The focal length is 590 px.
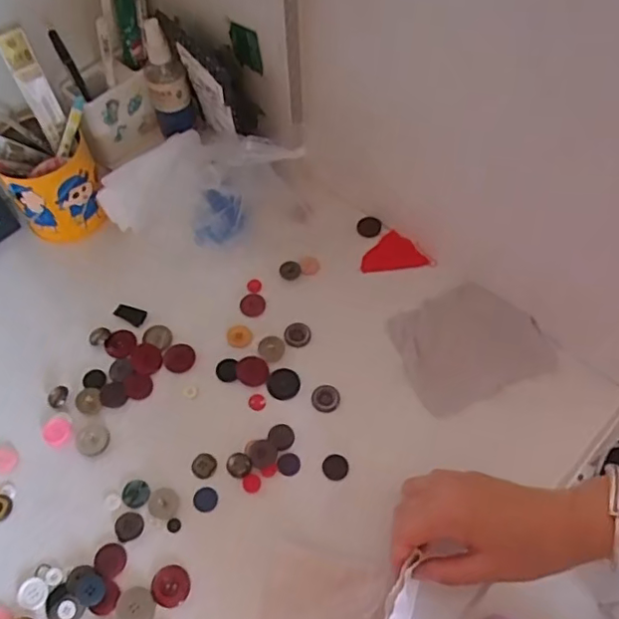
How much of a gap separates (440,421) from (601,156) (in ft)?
0.789

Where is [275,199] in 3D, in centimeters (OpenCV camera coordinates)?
(-3.5, -10.9, 59.1)

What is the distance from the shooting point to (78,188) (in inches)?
22.32

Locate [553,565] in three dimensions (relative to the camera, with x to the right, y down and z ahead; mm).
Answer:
(152, 160, 367)

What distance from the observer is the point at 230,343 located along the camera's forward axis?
0.536 m

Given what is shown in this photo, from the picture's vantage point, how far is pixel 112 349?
0.537 metres

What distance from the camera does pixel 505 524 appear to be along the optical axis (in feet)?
1.238

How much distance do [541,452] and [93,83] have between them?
0.573 m

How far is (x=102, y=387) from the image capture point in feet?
1.668

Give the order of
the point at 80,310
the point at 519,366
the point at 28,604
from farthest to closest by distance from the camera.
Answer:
the point at 80,310 > the point at 519,366 > the point at 28,604

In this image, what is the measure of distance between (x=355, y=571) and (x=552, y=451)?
0.610 ft

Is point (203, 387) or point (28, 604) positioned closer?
point (28, 604)

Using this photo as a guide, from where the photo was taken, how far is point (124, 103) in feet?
2.039

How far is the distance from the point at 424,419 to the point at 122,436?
257 mm

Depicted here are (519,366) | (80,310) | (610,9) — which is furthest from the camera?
(80,310)

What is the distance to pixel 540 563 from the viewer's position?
0.368 m

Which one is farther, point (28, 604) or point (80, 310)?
point (80, 310)

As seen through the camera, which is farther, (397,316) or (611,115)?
(397,316)

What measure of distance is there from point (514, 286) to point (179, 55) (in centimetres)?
38.0

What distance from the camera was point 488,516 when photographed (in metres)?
0.381

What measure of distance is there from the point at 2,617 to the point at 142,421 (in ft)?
0.572

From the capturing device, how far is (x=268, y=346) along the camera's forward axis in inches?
20.57

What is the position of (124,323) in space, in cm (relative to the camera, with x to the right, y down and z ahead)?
(-17.4, 1.4, 55.1)
